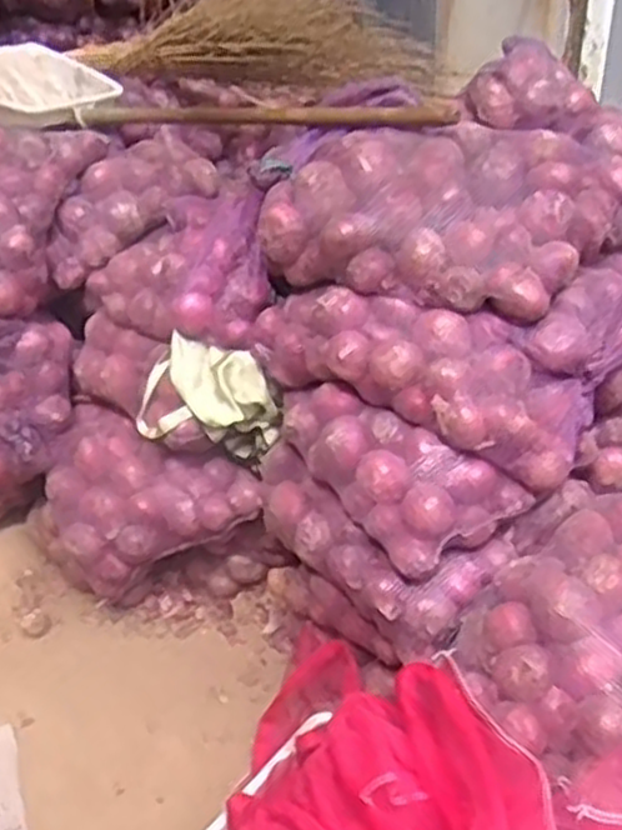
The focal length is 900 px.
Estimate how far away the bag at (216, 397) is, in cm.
184.3
